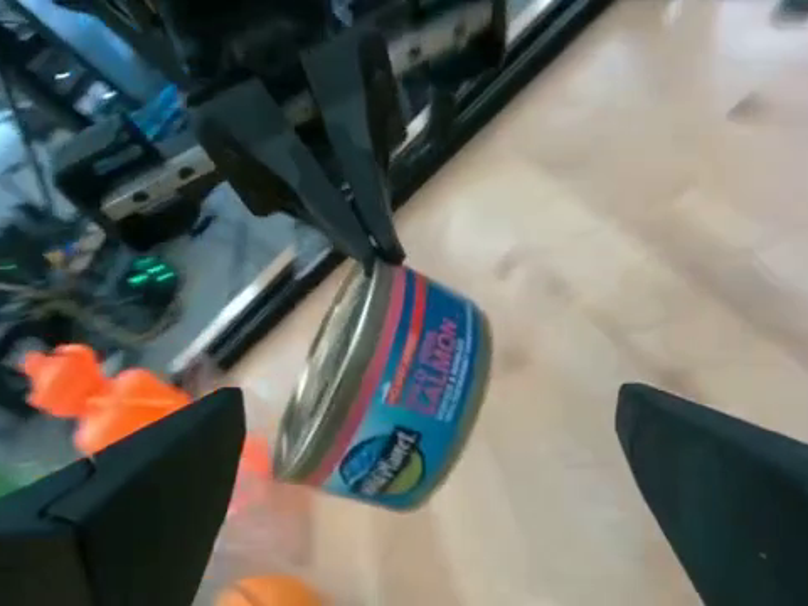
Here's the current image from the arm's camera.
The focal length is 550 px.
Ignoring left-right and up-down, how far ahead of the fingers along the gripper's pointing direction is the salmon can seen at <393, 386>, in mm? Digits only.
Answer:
39
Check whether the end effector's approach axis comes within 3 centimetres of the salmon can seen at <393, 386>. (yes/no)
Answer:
yes
